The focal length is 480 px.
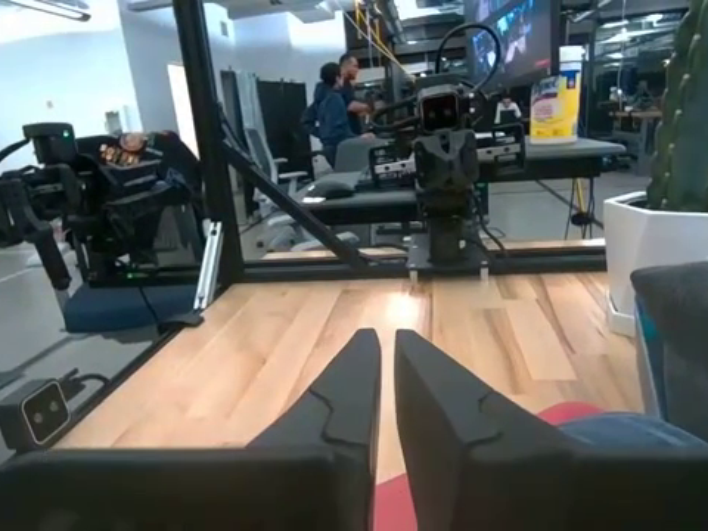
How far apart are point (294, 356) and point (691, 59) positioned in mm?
479

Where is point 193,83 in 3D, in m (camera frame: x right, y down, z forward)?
(-0.241, -0.274, 0.713)

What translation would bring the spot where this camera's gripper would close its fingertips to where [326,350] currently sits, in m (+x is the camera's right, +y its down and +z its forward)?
(-0.040, 0.079, 0.440)

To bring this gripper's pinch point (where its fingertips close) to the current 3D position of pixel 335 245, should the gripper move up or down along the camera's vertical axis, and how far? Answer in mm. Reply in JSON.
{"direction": "up", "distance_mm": 51}

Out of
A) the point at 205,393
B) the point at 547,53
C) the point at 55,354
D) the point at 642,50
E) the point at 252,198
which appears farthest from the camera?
the point at 642,50

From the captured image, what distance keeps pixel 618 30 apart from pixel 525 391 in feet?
17.92

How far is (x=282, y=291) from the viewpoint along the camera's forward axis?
753 mm

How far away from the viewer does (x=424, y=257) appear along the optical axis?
774mm

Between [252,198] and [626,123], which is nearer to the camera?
[252,198]

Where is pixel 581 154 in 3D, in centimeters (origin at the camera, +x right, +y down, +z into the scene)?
(48.9, -23.9, 103.3)

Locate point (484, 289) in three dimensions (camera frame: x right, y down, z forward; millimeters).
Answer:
(186, 35, 686)

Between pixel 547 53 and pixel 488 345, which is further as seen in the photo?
pixel 547 53

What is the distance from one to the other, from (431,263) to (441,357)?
672mm

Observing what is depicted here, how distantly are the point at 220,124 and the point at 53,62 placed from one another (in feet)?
16.00

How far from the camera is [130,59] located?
15.628 ft

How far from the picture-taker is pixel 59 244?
0.70 meters

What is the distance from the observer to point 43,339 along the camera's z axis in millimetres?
2845

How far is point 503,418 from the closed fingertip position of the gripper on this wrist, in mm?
45

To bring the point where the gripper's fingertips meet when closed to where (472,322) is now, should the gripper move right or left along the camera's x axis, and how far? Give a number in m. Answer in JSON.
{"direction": "right", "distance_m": 0.137}

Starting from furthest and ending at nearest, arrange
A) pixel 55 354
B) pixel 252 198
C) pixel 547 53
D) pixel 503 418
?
pixel 55 354 > pixel 547 53 > pixel 252 198 > pixel 503 418

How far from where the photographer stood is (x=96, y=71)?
4.63 m

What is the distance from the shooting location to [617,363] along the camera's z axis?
0.47 m

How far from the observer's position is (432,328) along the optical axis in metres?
0.58

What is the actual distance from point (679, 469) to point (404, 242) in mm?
881

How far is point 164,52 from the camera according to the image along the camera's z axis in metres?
5.01

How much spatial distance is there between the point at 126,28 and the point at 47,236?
5013mm

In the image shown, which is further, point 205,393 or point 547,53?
point 547,53
